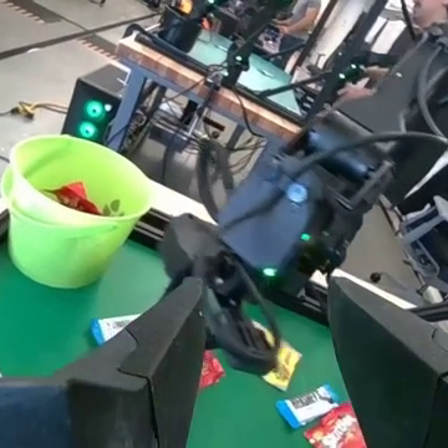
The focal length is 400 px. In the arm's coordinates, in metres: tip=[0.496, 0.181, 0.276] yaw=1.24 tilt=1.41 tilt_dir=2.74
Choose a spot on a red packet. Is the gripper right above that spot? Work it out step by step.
Red packet: pixel (334, 429)
Spot straight below the gripper: below the image
Error right in the image ≈ 0.235 m
Error up in the image ≈ 0.188 m
Image right, in the arm's axes = (cos(yaw), sin(yaw)) = (cos(1.24), sin(1.24)) = (0.325, 0.946)
Image up, in the arm's axes = (-sin(yaw), cos(yaw)) = (-0.946, 0.325)
Move = error right * image right + error up * image up = 0.235 * (0.325, 0.946) + 0.188 * (-0.946, 0.325) = (-0.101, 0.283) m
Goal = tip + move = (0.496, 0.181) + (-0.101, 0.283) = (0.395, 0.464) m
Length of the move = sqrt((-0.101)^2 + 0.283^2) = 0.300 m
Lined up (within 0.02 m)? 0.300 >= 0.02, so no
